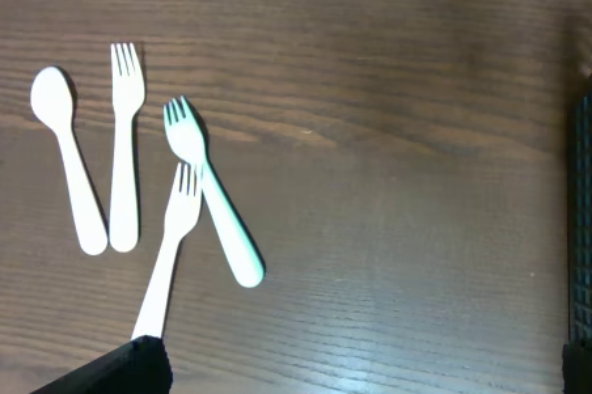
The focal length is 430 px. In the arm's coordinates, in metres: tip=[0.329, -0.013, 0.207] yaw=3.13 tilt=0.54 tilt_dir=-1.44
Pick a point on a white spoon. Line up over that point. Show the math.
White spoon: pixel (67, 157)
Spot straight below the gripper: (383, 281)
Offset right in the image ≈ -0.257 m
Offset up in the image ≈ 0.094 m
Image right, in the arm's axes = (cos(yaw), sin(yaw)) = (cos(3.13), sin(3.13)) = (-1.000, 0.012)
Image up, in the arm's axes = (-sin(yaw), cos(yaw)) = (-0.012, -1.000)
Move = offset right * image right + offset up * image up = -0.257 * (-1.000, 0.012) + 0.094 * (-0.012, -1.000) = (0.256, -0.097) m
Target = tip + move = (0.329, -0.013) + (0.256, -0.097) = (0.585, -0.110) m
Distance to move = sqrt(0.256^2 + (-0.097)^2) = 0.274 m
Already lined up (within 0.02 m)? 0.274 >= 0.02, so no
